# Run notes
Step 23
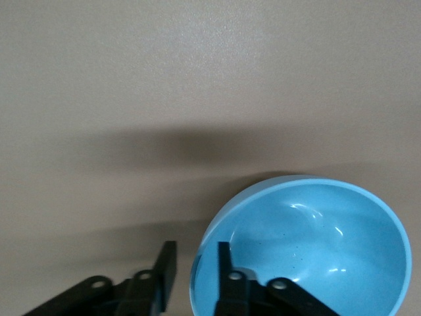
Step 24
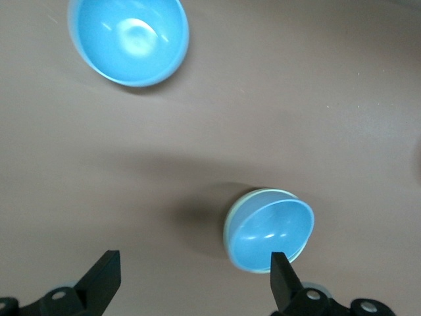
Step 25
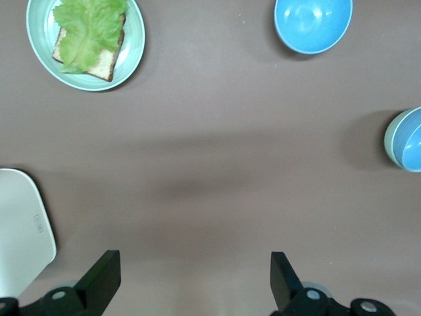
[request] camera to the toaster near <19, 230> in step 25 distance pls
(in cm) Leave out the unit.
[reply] 46.1
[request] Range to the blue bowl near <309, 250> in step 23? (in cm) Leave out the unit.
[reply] 19.8
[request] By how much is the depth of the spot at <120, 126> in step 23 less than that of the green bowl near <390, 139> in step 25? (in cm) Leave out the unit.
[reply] 34.0
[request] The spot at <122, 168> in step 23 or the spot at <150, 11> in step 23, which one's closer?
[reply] spot at <150, 11> in step 23
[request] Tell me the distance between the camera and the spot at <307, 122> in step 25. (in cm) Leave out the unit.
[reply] 53.0
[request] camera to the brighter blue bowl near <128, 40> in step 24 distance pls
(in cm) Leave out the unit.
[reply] 34.7
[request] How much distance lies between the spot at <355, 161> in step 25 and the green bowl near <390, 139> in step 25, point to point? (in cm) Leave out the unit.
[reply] 7.6
